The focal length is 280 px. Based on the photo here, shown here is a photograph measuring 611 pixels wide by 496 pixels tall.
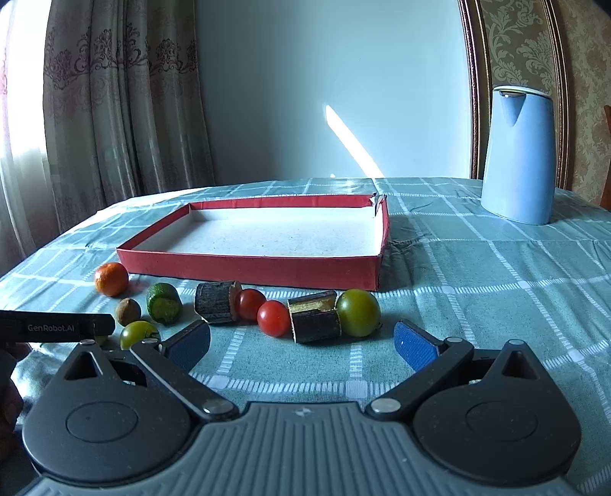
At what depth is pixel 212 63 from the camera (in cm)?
113.8

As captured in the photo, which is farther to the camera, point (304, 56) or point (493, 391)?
point (304, 56)

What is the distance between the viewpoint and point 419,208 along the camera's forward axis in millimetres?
443

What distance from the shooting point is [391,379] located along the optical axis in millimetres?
160

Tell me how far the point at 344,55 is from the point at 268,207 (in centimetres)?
90.5

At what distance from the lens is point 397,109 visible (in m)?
0.954

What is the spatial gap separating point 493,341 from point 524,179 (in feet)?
1.100

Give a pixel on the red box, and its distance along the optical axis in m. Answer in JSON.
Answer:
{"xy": [252, 272], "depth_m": 0.266}

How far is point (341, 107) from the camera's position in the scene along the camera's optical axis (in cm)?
104.0

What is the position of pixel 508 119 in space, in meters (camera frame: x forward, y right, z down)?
(0.334, 0.333, -0.219)

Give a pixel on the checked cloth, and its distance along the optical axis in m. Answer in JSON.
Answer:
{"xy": [477, 305], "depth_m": 0.214}

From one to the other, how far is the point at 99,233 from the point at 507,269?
68.9 cm

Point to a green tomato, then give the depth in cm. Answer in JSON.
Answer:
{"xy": [358, 312], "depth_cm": 19.0}

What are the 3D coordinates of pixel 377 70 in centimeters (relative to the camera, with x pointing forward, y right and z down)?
(91.5, 29.1, -71.3)

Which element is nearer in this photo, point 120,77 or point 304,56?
point 120,77

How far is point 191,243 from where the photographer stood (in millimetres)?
385

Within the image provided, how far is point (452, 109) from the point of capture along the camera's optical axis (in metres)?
0.860

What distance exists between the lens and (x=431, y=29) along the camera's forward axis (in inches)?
29.28

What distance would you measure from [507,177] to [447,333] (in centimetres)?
34.9

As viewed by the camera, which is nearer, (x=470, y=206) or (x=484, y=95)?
(x=470, y=206)
